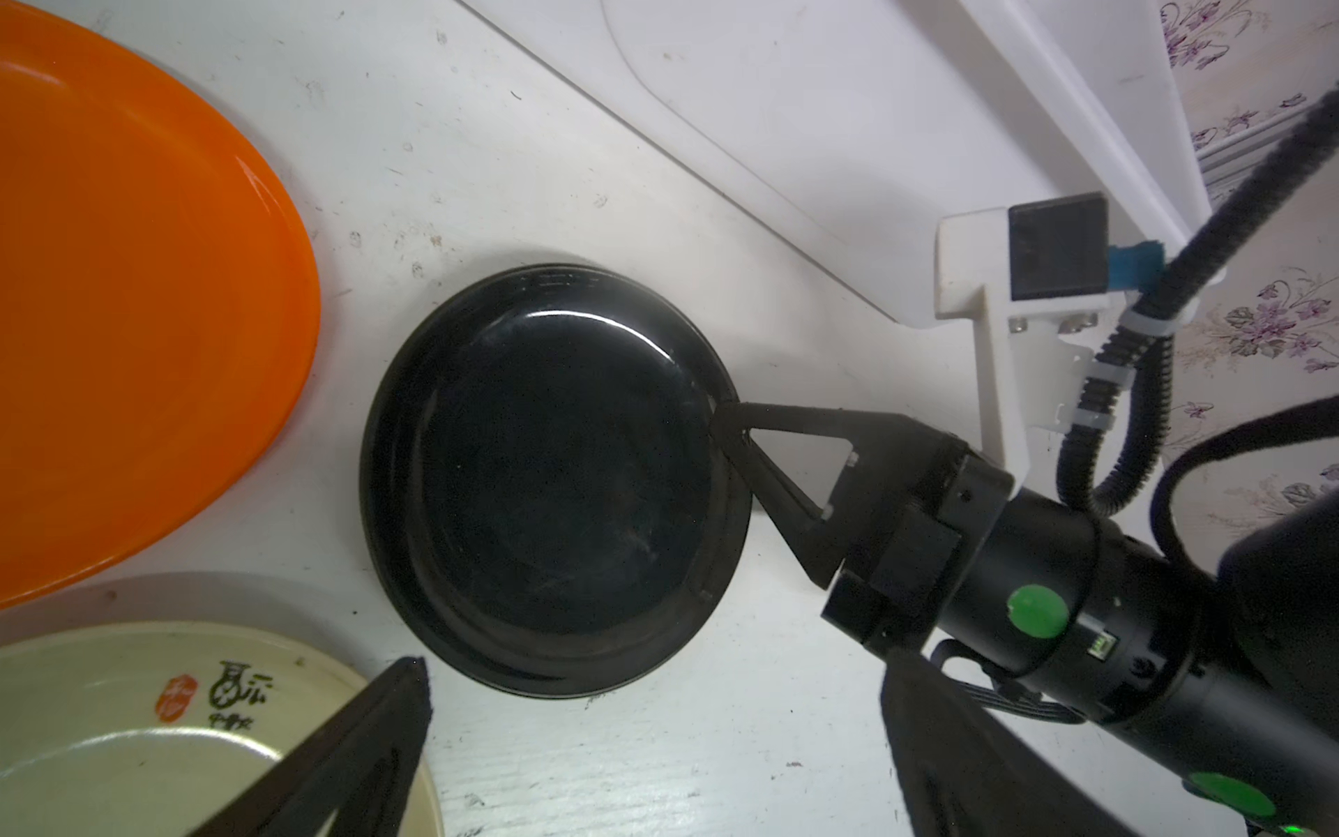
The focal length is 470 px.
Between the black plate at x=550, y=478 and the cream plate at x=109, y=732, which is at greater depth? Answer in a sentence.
Given the black plate at x=550, y=478 and the cream plate at x=109, y=732, the farther one from the lens is the black plate.
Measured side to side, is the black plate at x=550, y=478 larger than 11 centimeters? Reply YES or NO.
YES.
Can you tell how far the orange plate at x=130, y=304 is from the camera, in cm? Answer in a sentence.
The orange plate at x=130, y=304 is at a depth of 13.2 centimeters.
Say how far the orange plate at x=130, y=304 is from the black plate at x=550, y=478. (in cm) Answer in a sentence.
The orange plate at x=130, y=304 and the black plate at x=550, y=478 sit about 12.9 centimeters from each other.
